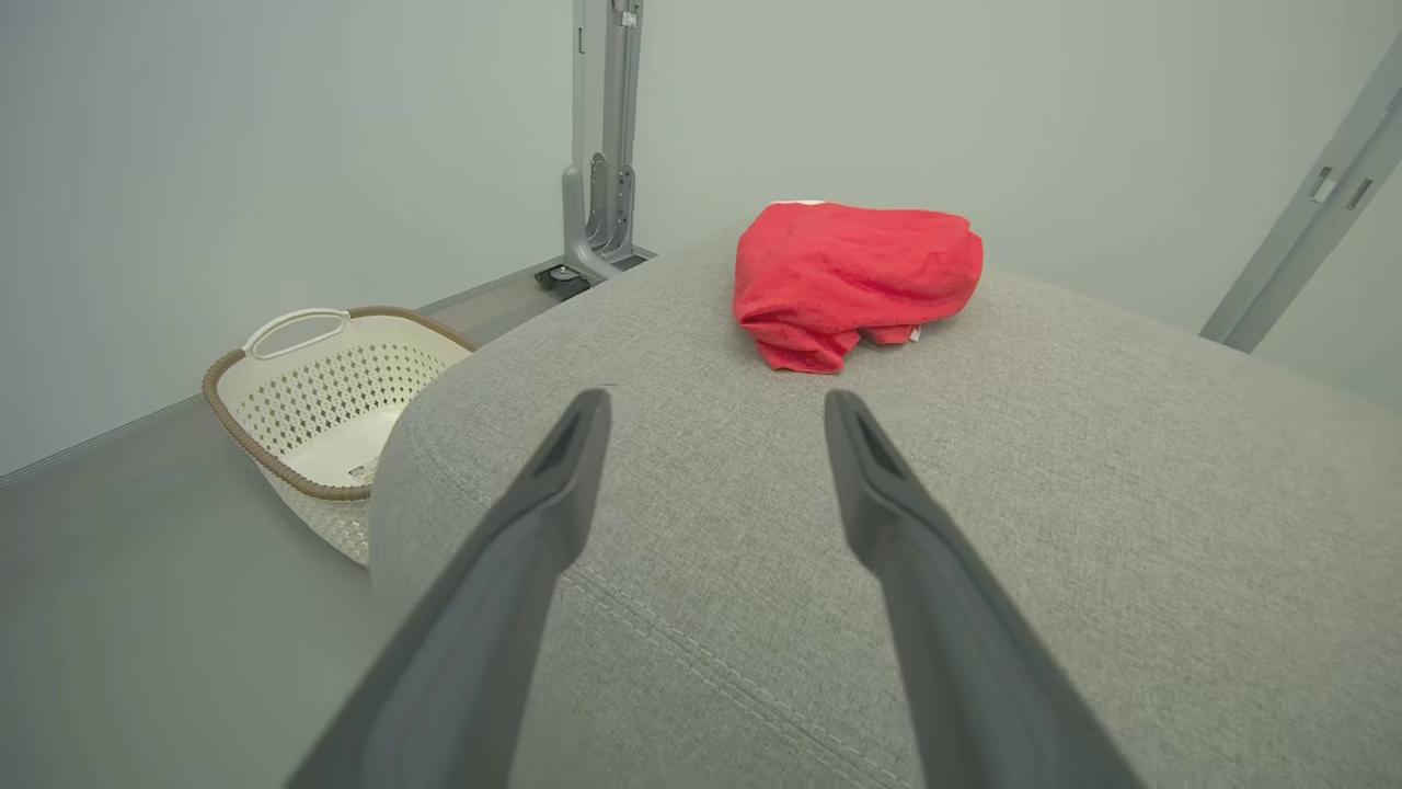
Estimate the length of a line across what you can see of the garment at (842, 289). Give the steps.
True size ≈ 15.8 cm
Edge pixels: (735, 280), (969, 300)
Apparent size = sqrt((969 - 735)^2 + (300 - 280)^2) = 235 px
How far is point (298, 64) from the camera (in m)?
0.543
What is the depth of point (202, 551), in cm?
48.7
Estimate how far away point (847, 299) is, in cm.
31.1
